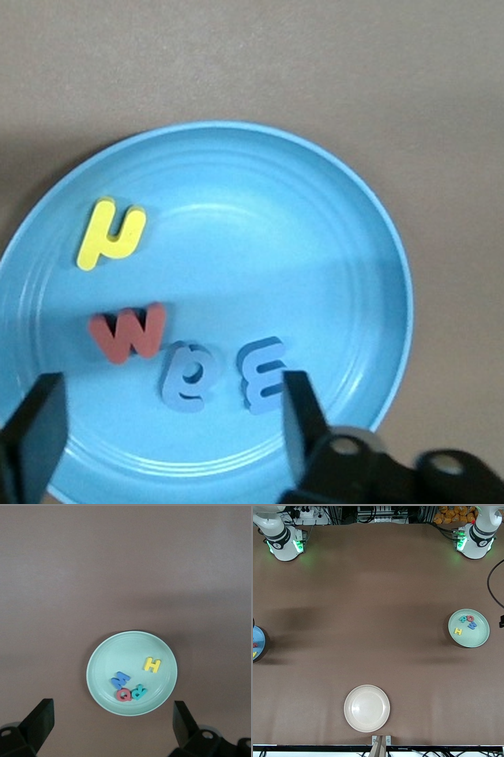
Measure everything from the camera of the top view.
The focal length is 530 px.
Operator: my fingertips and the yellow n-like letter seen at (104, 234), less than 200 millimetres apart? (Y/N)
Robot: Y
